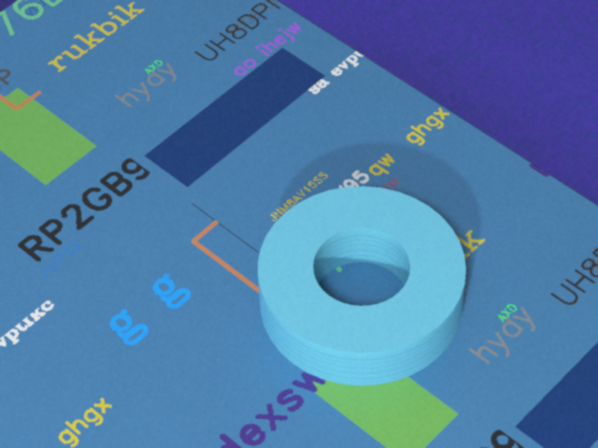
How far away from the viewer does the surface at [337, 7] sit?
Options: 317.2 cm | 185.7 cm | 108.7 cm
185.7 cm

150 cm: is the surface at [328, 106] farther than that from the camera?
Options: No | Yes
No

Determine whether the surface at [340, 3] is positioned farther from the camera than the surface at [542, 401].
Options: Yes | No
Yes

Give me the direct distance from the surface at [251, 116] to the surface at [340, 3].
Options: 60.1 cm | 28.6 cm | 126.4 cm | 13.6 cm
126.4 cm

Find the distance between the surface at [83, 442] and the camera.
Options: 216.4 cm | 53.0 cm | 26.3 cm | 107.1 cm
53.0 cm

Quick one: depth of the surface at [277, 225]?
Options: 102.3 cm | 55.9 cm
55.9 cm

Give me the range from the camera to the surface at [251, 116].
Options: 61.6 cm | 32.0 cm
61.6 cm

